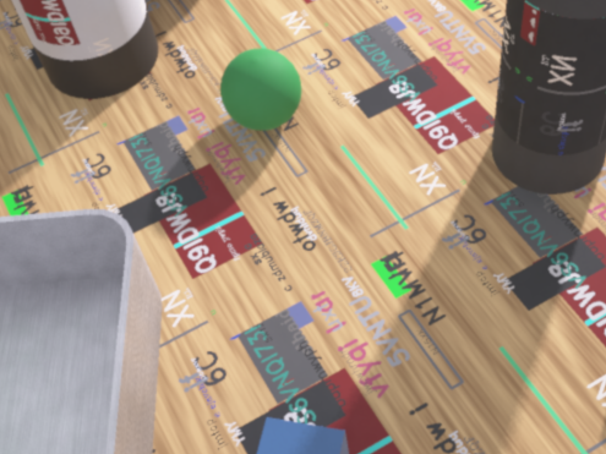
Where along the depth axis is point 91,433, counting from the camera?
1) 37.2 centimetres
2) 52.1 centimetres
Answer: 2)
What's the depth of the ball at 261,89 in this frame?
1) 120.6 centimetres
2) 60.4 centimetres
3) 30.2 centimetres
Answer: 2)
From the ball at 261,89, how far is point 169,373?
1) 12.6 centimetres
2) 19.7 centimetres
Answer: 2)
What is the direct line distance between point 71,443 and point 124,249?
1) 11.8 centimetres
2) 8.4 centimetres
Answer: 1)
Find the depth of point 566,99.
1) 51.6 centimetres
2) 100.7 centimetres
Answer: 1)
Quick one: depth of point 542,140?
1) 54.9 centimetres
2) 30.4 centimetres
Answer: 1)
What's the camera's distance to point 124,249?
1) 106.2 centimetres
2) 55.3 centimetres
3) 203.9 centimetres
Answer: 2)
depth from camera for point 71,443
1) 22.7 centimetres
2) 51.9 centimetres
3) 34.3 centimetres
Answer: 2)
